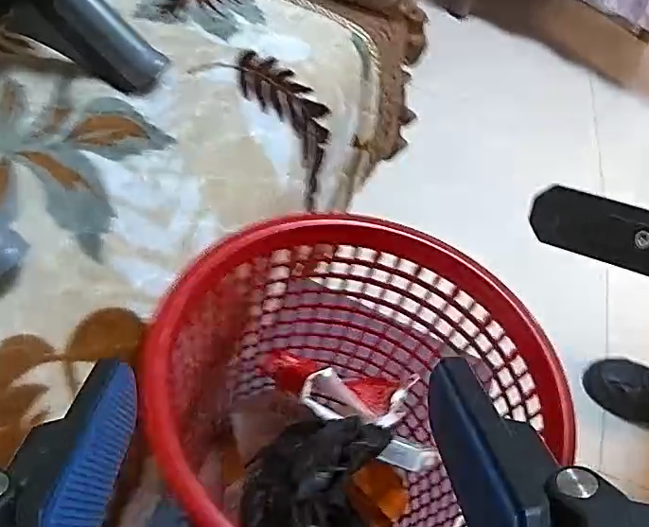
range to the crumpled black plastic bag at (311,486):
25.0 cm
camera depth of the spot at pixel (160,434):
21.5 cm
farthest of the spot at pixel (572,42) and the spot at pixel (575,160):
the spot at pixel (572,42)
